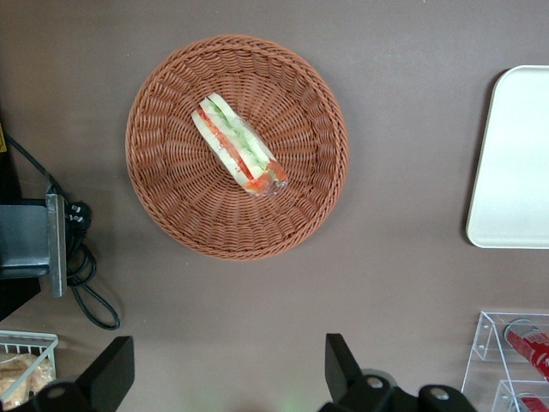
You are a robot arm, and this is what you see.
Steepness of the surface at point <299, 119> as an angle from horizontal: 12 degrees
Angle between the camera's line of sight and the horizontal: 74 degrees
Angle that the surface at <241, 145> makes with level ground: 44 degrees
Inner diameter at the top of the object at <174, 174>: 27 centimeters
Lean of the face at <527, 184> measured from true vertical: 89 degrees
